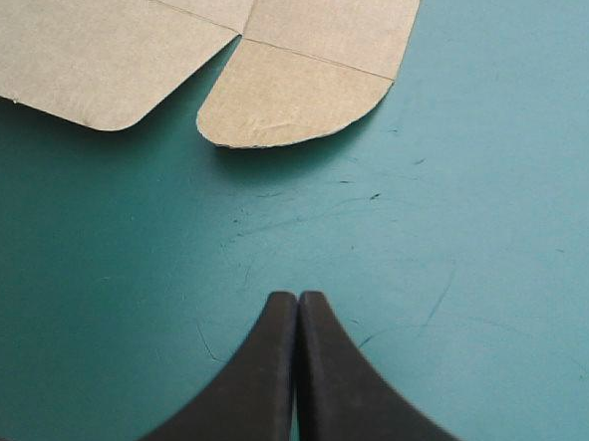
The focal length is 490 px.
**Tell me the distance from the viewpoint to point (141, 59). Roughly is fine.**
around 11 inches

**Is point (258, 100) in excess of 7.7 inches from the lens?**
yes

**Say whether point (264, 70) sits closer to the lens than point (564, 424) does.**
no

